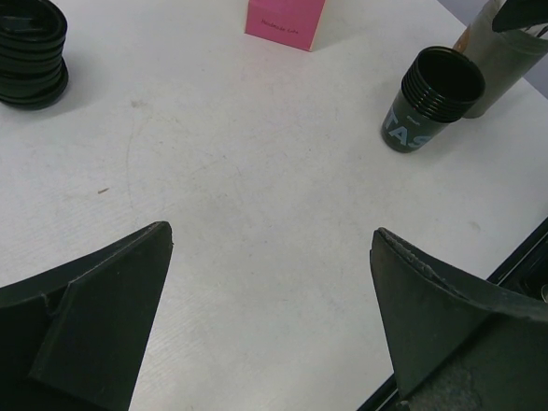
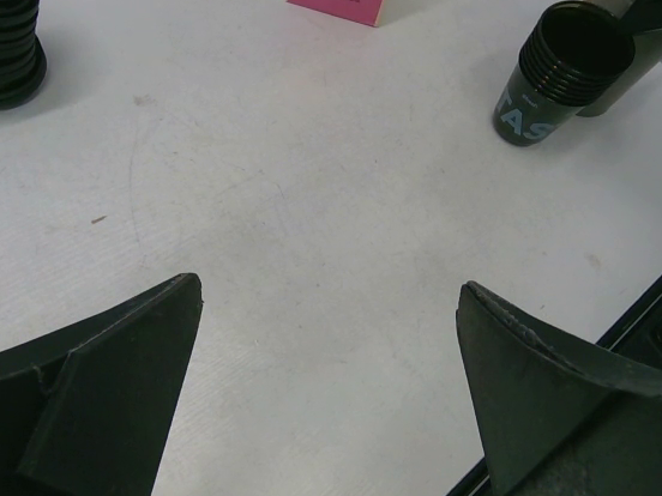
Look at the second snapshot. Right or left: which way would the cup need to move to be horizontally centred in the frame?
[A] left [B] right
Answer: [A] left
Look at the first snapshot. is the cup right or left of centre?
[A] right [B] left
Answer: [A] right
